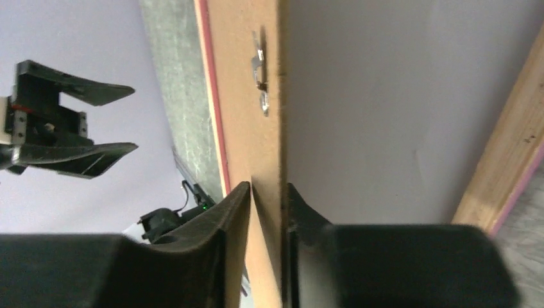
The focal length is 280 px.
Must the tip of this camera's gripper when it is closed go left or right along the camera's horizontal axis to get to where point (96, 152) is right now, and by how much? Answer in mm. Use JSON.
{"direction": "left", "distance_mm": 224}

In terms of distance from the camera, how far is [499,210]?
13.7 centimetres

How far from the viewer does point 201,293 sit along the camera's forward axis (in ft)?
0.21

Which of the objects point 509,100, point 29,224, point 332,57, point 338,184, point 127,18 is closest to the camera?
point 509,100

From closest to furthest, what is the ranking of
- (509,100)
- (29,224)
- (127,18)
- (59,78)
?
1. (509,100)
2. (59,78)
3. (127,18)
4. (29,224)

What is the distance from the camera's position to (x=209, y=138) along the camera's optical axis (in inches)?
19.83

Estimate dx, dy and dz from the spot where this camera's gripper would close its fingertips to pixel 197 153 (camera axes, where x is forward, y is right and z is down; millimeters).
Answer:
(465, -169, -17)

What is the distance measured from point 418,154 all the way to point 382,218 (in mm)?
62

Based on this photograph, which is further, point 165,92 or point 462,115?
point 165,92

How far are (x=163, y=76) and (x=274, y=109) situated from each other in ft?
2.09

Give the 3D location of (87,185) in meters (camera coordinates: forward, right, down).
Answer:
(0.759, -0.522, 0.091)

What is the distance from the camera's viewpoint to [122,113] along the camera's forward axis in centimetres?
73.3

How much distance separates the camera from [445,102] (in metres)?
0.14

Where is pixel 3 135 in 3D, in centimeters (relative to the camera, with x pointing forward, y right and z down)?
(31.4, -31.1, -1.9)

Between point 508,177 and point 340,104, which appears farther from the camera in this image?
point 340,104

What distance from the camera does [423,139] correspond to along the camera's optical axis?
0.518 ft

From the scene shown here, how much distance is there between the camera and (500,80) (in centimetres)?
12.0

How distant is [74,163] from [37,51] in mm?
418

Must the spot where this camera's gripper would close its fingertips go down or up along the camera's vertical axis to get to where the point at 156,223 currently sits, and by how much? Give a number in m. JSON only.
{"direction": "down", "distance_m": 0.131}

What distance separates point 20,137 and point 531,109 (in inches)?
18.03

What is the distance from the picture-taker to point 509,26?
0.366 ft

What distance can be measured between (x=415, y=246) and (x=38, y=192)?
0.92 m

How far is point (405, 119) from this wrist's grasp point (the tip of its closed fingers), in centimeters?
9.1

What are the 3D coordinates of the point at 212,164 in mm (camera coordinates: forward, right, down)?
(548, -128, 23)

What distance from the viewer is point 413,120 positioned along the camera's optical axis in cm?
15.9

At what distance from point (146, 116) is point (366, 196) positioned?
0.72 metres

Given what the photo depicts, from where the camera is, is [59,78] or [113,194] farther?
[113,194]
